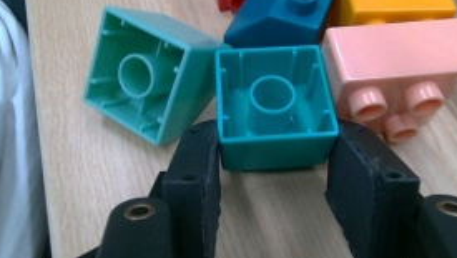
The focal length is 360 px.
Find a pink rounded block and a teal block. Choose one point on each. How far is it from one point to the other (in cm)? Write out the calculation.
Pink rounded block: at (399, 64), depth ≈ 8.5 cm
Teal block: at (276, 119), depth ≈ 8.7 cm
Offset across the image ≈ 3.1 cm
Depth offset = 8.7 - 8.5 = 0.2 cm
Straight-line distance = sqrt(offset across the image^2 + depth offset^2) = sqrt(3.1^2 + 0.2^2) = 3.1 cm
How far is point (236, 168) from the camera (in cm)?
10.0
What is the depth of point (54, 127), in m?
0.121
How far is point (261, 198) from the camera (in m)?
0.110
